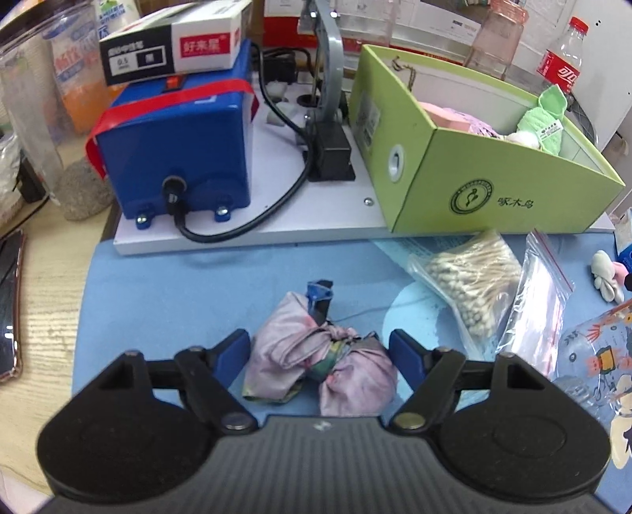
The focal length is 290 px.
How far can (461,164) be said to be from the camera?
0.514ft

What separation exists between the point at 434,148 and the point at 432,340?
12.2 cm

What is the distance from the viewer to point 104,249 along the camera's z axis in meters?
0.186

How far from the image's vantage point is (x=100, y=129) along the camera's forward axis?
0.121m

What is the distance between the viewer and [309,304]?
14.4 centimetres

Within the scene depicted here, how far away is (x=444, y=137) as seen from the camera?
13.8cm

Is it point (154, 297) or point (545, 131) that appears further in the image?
point (545, 131)

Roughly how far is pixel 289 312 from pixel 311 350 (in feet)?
0.069

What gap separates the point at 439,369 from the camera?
0.085 metres

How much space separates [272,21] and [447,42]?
0.236m

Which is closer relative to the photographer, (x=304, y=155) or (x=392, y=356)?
(x=392, y=356)

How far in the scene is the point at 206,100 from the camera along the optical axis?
0.140m

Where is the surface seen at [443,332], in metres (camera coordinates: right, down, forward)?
(0.082, 0.048, 0.188)

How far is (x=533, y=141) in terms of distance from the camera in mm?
244

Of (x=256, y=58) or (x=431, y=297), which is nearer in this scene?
(x=431, y=297)

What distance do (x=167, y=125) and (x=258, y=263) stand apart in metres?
0.109

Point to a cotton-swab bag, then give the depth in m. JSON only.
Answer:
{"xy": [464, 277], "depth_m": 0.185}

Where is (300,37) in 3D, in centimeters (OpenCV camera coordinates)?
(-3.4, -32.1, 32.8)
